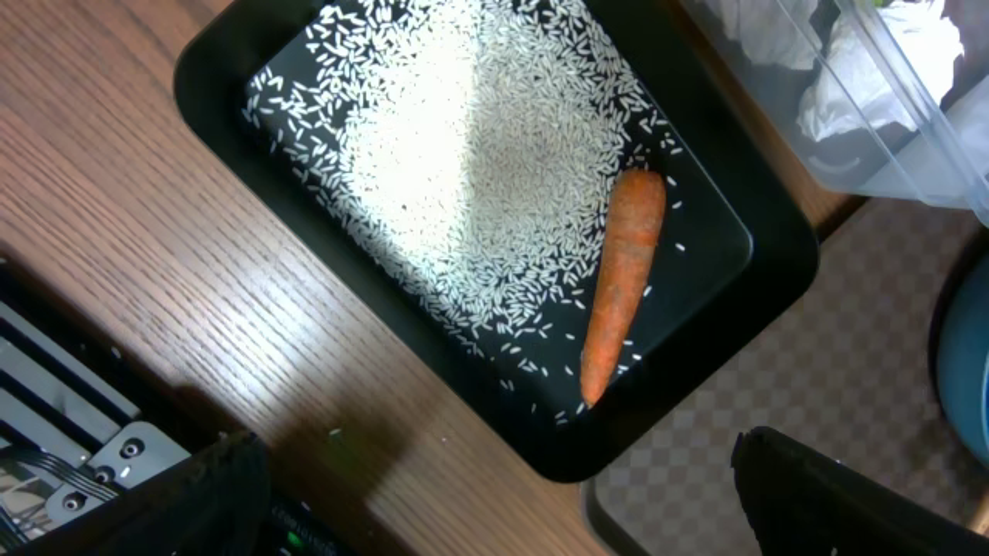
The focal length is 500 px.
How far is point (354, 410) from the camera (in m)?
0.281
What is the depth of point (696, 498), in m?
0.318
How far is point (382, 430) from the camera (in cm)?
28.5
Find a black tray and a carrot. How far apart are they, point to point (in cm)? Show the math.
Black tray: pixel (739, 275), depth ≈ 29.1 cm
Carrot: pixel (637, 209), depth ≈ 24.8 cm
Difference in the image plane ≈ 7.8 cm
Depth difference = 29.1 - 24.8 = 4.3 cm
Distance = √(difference in the image plane² + depth difference²) = √(7.8² + 4.3²) = 8.9 cm
